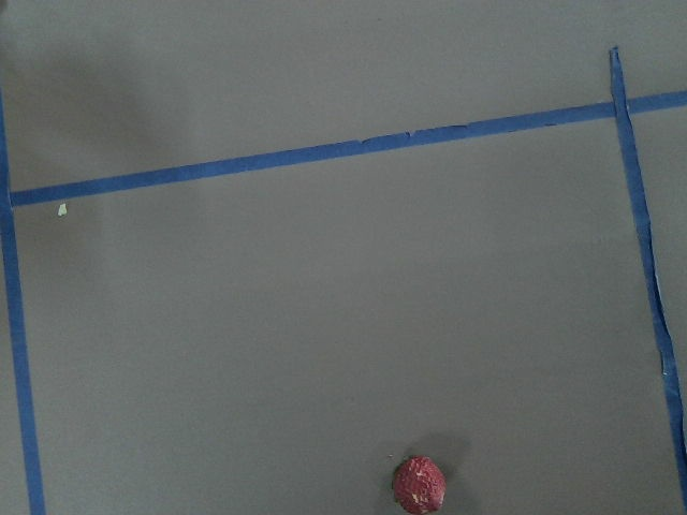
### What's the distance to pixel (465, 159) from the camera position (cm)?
31.7 cm

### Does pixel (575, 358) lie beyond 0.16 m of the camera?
yes

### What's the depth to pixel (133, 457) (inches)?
12.4 in

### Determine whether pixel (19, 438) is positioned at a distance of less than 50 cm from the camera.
yes

